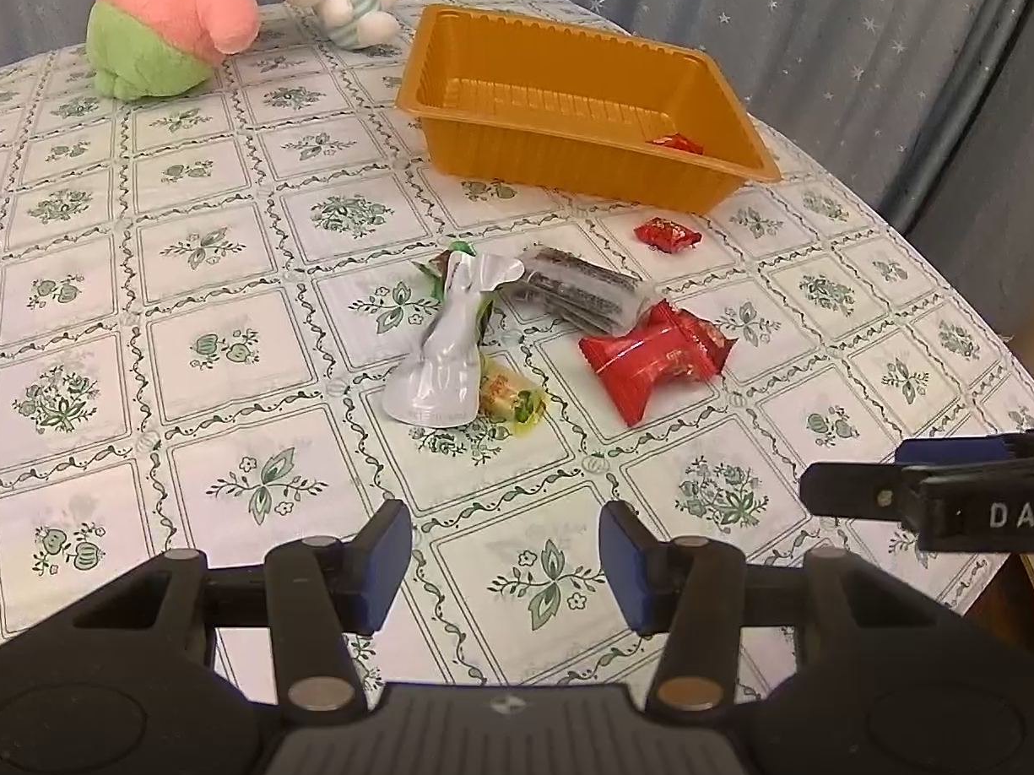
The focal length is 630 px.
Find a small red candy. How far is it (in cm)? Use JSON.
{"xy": [666, 235], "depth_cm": 42.1}
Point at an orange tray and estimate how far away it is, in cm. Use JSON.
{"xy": [506, 94], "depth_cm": 53.5}
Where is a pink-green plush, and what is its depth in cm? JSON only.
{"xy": [174, 7], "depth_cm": 40.0}
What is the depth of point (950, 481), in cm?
14.3
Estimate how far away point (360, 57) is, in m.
0.556
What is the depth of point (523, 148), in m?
0.411
